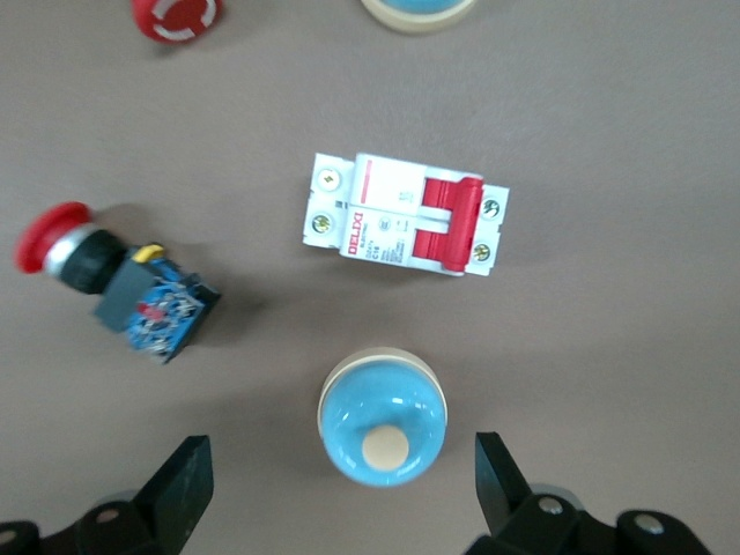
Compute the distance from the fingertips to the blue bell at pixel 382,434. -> 1.2 in.
